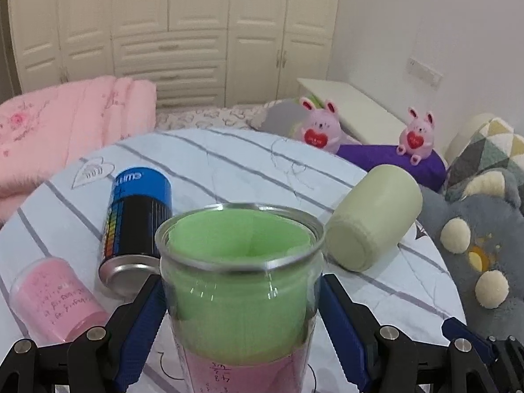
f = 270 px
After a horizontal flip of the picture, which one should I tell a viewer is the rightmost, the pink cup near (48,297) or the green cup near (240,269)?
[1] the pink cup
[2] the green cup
1
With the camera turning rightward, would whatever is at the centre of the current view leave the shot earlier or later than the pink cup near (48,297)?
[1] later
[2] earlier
1
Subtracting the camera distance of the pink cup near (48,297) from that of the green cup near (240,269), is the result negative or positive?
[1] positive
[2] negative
2
